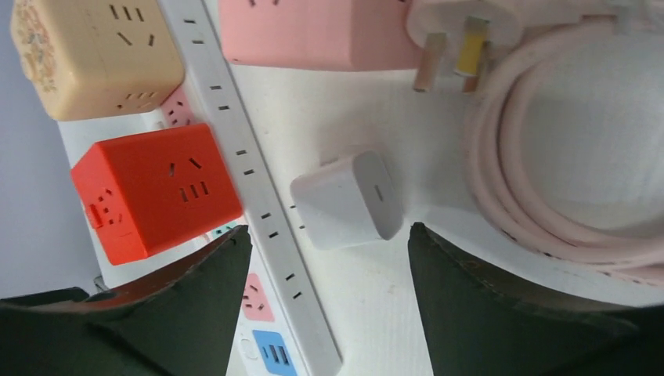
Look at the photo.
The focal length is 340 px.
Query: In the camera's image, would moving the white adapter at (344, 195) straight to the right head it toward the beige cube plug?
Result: No
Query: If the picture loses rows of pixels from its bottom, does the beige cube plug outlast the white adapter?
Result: Yes
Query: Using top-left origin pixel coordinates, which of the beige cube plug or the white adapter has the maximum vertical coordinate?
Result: The white adapter
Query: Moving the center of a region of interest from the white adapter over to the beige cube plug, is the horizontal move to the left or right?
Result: Left
